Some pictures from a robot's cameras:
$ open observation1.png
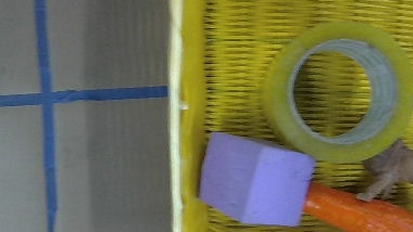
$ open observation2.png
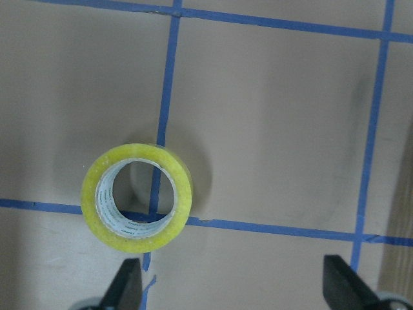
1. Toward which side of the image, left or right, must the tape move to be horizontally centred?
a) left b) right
b)
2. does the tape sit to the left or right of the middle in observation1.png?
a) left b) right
b)
